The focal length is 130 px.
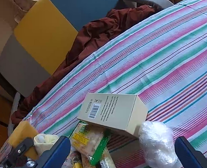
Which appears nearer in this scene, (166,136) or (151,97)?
(166,136)

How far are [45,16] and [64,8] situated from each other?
0.140 m

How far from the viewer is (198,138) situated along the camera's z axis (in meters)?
0.120

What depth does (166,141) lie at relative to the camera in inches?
4.81

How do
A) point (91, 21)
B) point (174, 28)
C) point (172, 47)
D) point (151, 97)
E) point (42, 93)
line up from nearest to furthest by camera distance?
point (151, 97) < point (172, 47) < point (174, 28) < point (42, 93) < point (91, 21)

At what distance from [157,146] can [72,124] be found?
20.5 centimetres

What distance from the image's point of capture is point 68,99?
13.17 inches

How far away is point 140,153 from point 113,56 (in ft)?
0.785

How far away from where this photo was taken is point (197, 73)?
6.69 inches

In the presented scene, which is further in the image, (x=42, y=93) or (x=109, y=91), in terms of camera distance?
(x=42, y=93)

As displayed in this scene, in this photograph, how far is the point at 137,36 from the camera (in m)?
0.316

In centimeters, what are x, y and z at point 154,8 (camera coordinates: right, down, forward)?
(19.6, -32.2, 43.1)

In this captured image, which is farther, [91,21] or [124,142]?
[91,21]

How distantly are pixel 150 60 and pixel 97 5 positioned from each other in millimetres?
686

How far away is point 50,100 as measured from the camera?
1.303 ft

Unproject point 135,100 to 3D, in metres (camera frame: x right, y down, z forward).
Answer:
(0.041, 0.021, 0.158)

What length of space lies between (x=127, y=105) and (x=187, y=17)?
0.979ft

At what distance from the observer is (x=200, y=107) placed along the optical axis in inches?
5.49

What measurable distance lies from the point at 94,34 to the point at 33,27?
1.796 feet

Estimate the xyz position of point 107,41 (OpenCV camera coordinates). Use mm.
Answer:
(12, -172, 494)

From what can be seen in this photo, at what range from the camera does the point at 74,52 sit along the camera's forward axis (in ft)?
1.702

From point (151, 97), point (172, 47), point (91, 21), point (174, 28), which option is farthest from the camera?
point (91, 21)

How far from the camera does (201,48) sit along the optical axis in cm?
18.8
